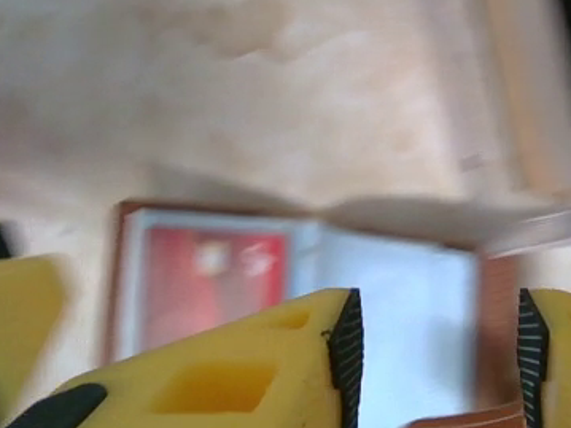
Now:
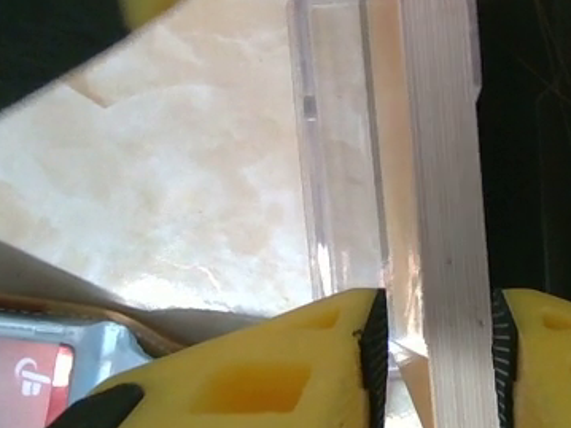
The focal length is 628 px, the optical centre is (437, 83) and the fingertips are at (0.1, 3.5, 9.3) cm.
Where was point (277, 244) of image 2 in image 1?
[425, 141]
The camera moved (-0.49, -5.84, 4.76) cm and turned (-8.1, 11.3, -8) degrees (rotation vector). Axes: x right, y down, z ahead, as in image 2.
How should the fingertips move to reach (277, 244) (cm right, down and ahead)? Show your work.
In image 1: (425, 141)
Lens distortion: small
Corrected for the turn = (425, 141) rotated by (8.1, -11.3, 8) degrees = (297, 41)
Shift in y = 41 - 244 = -203 px
Pixels from centre = 41 - 83 = -42 px
Depth = (focal length · move down - pixels from centre · move ahead) / shift = (628 · (-5.84) - (-42) · 4.76) / (-203) = (-3667.52 - (-199.92)) / (-203) = -3467.6 / (-203) = 17.1 cm
Right of the camera = (x - centre x) · depth / focal length = (277 - 437) · 17.1 / 628 = -4.4 cm
Down from the camera = (y - centre y) · depth / focal length = (244 - 83) · 17.1 / 628 = 4.4 cm
Offset = (right, down, depth) - fingertips = (-4.4, 4.4, 17.1) - (0.1, 3.5, 9.3) = (-4.5, 0.9, 7.8) cm
Between the fingers? no
